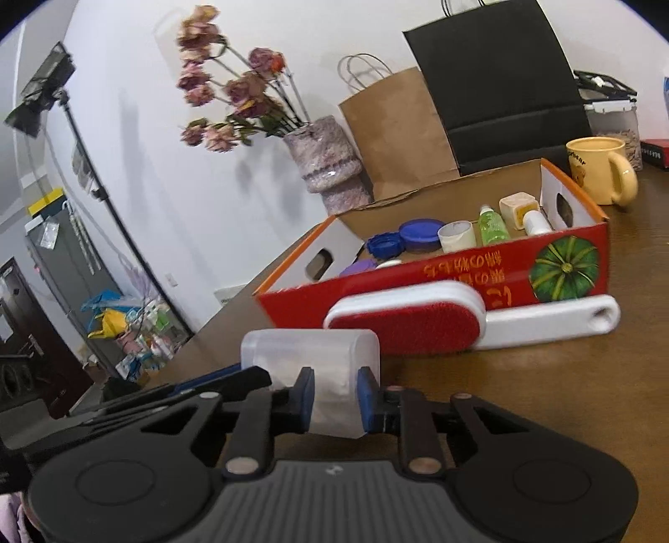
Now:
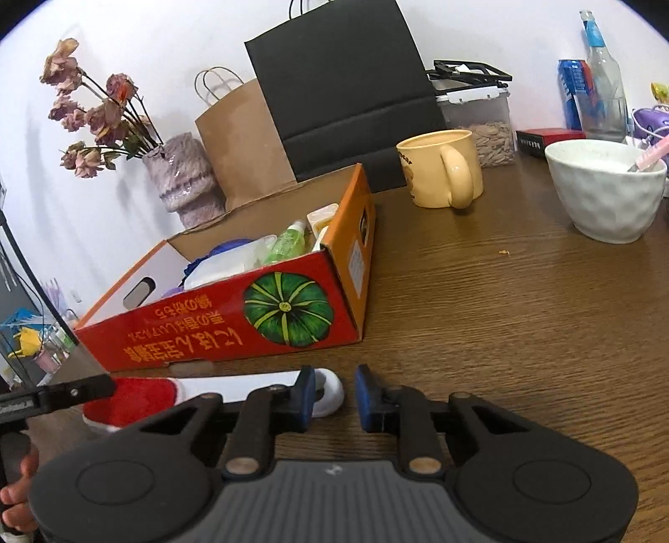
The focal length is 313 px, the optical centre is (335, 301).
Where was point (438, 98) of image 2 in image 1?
[585, 107]
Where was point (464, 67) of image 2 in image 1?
[600, 79]
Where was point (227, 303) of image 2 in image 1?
[518, 261]
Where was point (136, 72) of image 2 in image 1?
hidden
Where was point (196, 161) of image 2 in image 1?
[344, 143]
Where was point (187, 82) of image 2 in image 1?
[327, 66]
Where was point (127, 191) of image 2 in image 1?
[249, 174]
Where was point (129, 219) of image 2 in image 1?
[249, 202]
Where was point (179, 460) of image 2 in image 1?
on the gripper
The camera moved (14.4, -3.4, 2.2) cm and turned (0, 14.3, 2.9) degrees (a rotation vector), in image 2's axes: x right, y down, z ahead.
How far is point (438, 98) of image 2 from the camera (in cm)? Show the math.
Match in image 1: (585, 107)
Lens distortion: too large to triangulate
Depth ~ 35.3 cm
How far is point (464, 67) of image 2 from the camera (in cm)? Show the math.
Match in image 1: (600, 79)
Lens distortion: too large to triangulate
Depth ~ 33.4 cm
